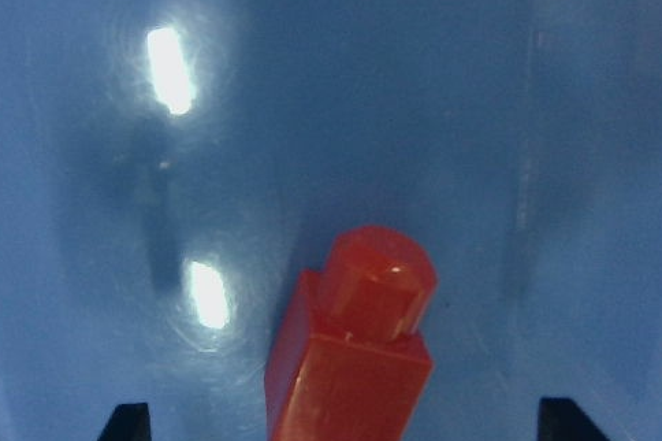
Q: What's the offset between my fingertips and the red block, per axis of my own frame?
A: Right: 0.2 cm; up: 1.5 cm; back: 0.8 cm
